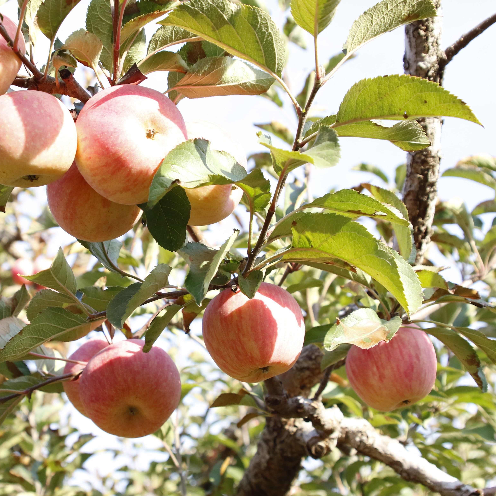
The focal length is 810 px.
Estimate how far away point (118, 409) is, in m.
0.72
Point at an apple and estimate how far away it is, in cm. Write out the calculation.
Position in the image: (126, 140)
Opposite edges: (103, 195), (149, 89)
Apparent size = sqrt((149 - 103)^2 + (195 - 89)^2) = 116 px
Actual size ≈ 8.3 cm
Depth = focal length * actual size / apparent size = 810 * 8.3 / 116 = 58.0 cm
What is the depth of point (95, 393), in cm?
71.4
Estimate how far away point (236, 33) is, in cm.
56.7
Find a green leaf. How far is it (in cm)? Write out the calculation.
Position in the image: (399, 100)
Opposite edges: (342, 100), (470, 109)
Apparent size = sqrt((470 - 342)^2 + (109 - 100)^2) = 128 px
Actual size ≈ 8.9 cm
Depth = focal length * actual size / apparent size = 810 * 8.9 / 128 = 56.3 cm
